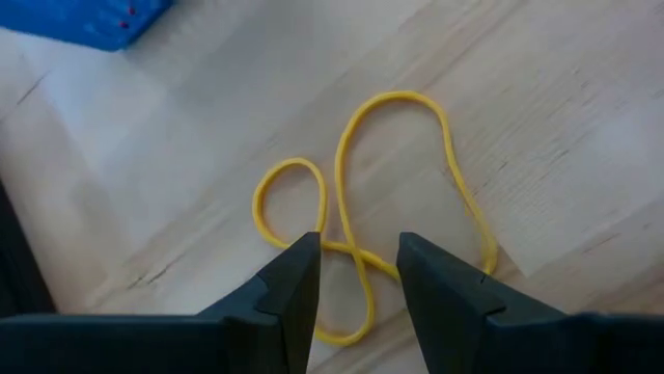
- I'd like to know which is nearer the camera: the table at column 560, row 115 or the surface at column 36, row 231.
(A) the surface at column 36, row 231
(B) the table at column 560, row 115
- (B)
- From the camera's point of view, is the surface at column 193, row 324 more than 15 mm away?
(A) Yes
(B) No
- (A)
- Between the surface at column 642, row 106 and the surface at column 40, row 285, what's closest to the camera?
(A) the surface at column 642, row 106
(B) the surface at column 40, row 285
- (A)
- What's the distance to the surface at column 489, row 71 from the camera position?
(A) 96 mm
(B) 181 mm
- (A)
- Would you say the surface at column 444, row 152 or the surface at column 108, row 104 is farther from the camera?
(A) the surface at column 108, row 104
(B) the surface at column 444, row 152
- (A)
